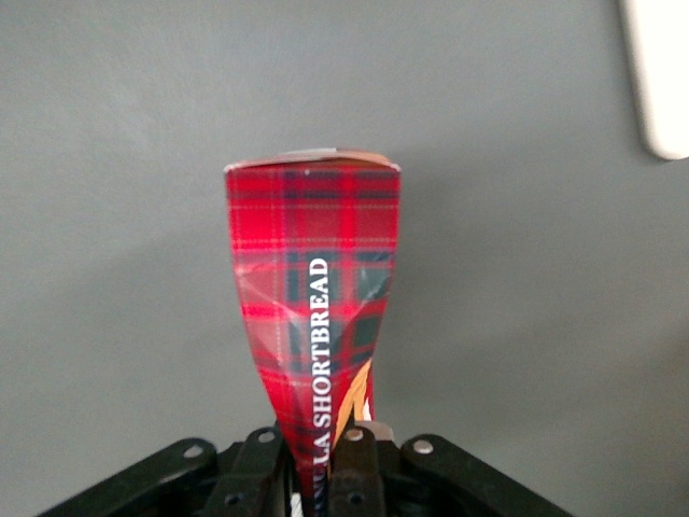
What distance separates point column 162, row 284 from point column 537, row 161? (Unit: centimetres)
Looks like 32.9 centimetres.
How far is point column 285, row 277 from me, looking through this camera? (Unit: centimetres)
Roughly 10.5 centimetres from the viewpoint.
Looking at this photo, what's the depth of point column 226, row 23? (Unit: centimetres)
That's 28.9 centimetres.
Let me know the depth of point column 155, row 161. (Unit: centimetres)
30.8 centimetres or so.
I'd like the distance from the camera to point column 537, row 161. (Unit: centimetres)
Estimated at 35.3 centimetres.
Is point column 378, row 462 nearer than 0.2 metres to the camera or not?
yep
